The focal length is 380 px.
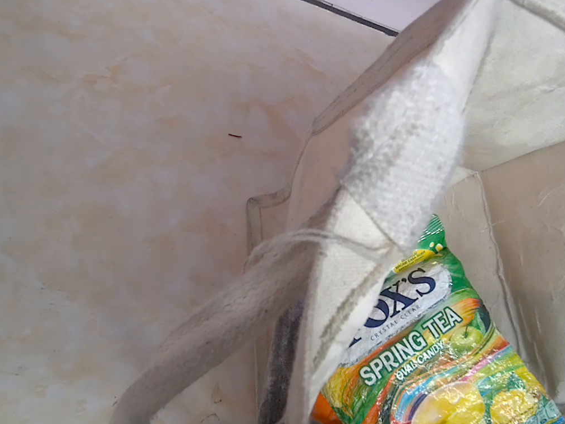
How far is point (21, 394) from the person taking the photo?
25.4 cm

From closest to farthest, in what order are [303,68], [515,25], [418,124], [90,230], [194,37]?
[418,124] < [515,25] < [90,230] < [194,37] < [303,68]

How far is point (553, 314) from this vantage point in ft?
0.800

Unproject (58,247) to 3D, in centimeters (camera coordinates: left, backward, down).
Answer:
(17.6, -29.9, 2.7)

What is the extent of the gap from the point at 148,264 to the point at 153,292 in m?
0.022

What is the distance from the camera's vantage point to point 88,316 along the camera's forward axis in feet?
0.936

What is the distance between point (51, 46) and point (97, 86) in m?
0.055

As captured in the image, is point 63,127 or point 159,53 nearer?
point 63,127

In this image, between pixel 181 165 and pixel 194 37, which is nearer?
pixel 181 165

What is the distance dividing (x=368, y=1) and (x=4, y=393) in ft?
1.896

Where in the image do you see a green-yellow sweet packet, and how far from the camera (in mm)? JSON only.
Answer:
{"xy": [440, 374], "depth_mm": 227}

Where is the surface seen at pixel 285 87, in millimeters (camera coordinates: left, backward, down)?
(-5, -441, -132)

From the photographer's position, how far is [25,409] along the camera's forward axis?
251mm

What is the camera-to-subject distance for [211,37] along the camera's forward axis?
437 mm

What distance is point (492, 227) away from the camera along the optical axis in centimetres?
28.9

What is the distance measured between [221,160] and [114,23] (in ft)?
0.583

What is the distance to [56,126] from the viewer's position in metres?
0.340

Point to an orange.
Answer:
(324, 414)

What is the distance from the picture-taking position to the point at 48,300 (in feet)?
0.924
